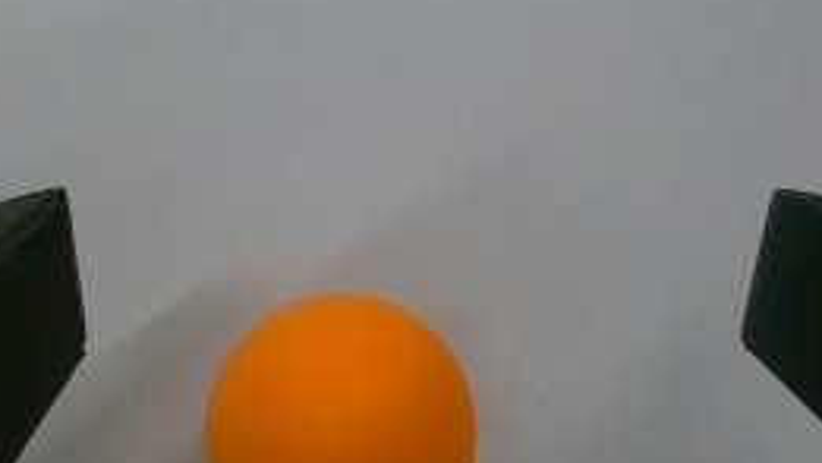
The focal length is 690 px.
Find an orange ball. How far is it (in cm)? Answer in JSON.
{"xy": [341, 433], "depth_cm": 9.0}
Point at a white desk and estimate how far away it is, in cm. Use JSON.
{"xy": [489, 29], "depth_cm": 17.6}
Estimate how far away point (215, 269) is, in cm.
13.5
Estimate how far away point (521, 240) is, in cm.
14.8
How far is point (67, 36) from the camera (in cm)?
15.6
